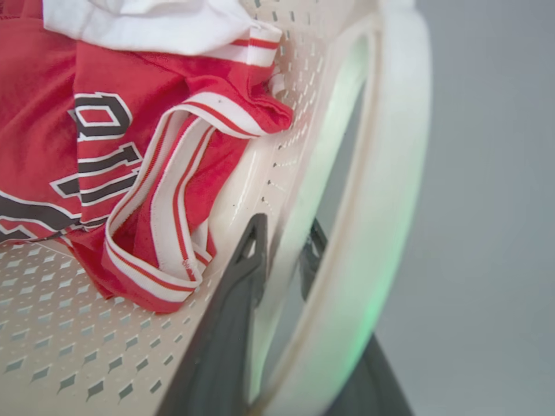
The point at [232, 106] appears at a camera distance of 18.1 centimetres.
The distance from the point at [120, 267] to the point at [194, 283] is 5.0 centimetres.
The point at [137, 286] appears at a camera distance of 18.9 centimetres.
From the lens, the point at [151, 219] is about 19.8 centimetres away.
distance from the point at [137, 286] to the point at [143, 229] is roughly 3.9 centimetres
